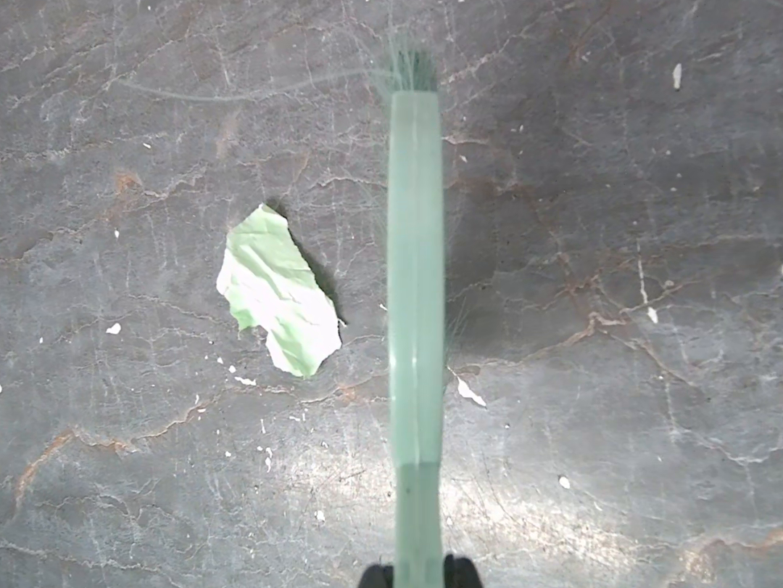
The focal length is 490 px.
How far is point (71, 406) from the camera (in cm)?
31.1
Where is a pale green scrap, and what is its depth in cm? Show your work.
Pixel: (269, 287)
Edges: (236, 226), (315, 369)
Apparent size = √((315 − 236)² + (369 − 226)²) = 163 px
Physical size ≈ 8.0 cm
Depth = focal length × physical size / apparent size = 490 × 8.0 / 163 = 24.0 cm
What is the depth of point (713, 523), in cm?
19.6
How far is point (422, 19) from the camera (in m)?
0.226
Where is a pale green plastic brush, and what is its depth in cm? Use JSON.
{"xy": [419, 550], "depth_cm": 7.8}
